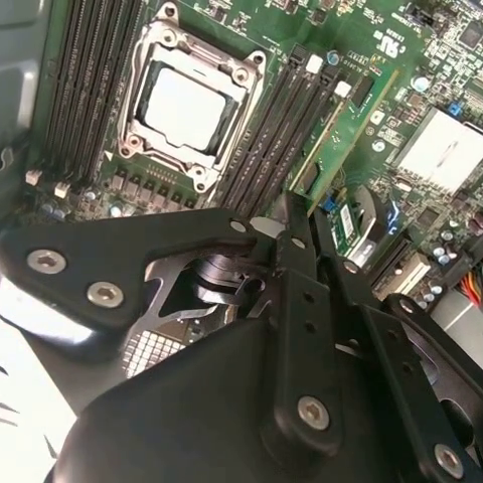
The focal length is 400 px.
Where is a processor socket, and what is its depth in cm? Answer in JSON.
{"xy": [191, 98], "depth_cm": 24.4}
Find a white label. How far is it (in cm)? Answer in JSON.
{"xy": [346, 216], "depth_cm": 24.3}
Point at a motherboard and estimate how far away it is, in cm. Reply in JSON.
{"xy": [413, 118], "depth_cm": 25.0}
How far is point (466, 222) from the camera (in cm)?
28.7
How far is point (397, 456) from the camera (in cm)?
7.0
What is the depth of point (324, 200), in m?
0.285
